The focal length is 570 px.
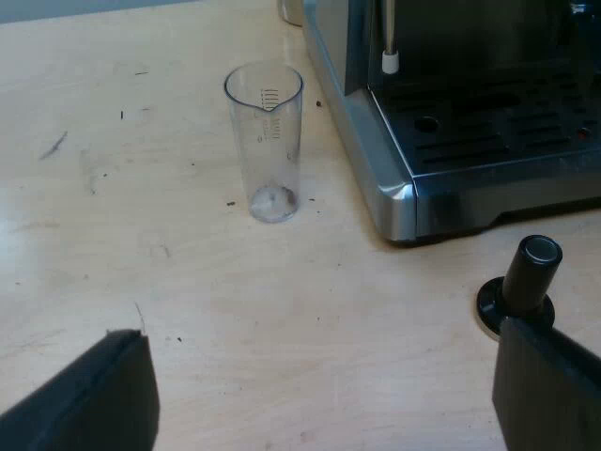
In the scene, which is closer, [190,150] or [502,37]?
[502,37]

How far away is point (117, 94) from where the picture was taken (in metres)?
0.552

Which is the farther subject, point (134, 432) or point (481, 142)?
point (481, 142)

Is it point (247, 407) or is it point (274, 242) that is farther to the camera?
point (274, 242)

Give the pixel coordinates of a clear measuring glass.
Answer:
(267,142)

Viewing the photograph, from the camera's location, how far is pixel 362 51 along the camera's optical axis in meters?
0.440

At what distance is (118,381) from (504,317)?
1.030 ft

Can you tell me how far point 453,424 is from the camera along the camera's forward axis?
33.4 centimetres

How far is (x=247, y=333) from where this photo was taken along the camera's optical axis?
0.375m

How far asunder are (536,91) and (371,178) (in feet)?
0.532

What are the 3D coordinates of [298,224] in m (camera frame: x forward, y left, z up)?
(0.439, 0.008, 0.012)

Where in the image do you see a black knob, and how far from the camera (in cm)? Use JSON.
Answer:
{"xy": [526, 282], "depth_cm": 34.1}

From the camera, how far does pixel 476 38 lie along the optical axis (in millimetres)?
444

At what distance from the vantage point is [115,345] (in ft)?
0.348

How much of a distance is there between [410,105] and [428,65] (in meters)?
0.037

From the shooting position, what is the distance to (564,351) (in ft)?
0.322

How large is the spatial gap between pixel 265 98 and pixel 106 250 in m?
0.162

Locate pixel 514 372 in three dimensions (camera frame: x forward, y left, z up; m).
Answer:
(0.110, -0.040, -0.026)

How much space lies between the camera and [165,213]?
447 mm
